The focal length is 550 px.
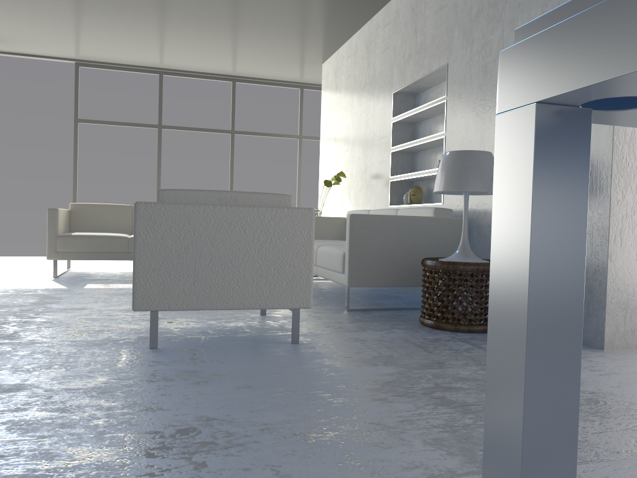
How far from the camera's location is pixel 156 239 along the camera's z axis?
7.25ft

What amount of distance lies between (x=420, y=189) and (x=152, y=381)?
315cm

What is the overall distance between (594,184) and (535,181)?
1973 mm

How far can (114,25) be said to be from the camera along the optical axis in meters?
5.68

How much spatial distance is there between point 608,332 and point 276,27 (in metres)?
4.38

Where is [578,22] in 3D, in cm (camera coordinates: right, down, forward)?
(35, -29, 74)

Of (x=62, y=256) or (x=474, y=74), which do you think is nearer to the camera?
(x=474, y=74)

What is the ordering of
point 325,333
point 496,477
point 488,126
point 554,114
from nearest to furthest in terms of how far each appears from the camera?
point 554,114, point 496,477, point 325,333, point 488,126

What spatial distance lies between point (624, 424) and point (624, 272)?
1.17m

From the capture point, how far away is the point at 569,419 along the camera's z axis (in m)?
0.85

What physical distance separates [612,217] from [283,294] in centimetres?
150

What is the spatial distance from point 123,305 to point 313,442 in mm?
2285

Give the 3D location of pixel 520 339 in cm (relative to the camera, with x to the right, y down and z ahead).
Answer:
(31, 15, 84)

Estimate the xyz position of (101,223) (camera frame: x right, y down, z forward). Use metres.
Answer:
(-2.09, -0.15, 5.32)

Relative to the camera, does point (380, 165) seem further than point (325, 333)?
Yes

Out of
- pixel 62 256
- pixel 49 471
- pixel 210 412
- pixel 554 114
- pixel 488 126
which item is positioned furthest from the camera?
pixel 62 256

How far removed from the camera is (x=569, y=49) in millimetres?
752

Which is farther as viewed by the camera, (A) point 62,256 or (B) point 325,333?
(A) point 62,256

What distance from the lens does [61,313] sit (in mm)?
2971

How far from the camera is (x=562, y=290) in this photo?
2.76ft

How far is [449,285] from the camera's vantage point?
3.17m

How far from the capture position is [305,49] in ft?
20.6

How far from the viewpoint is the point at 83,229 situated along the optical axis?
5.28 m
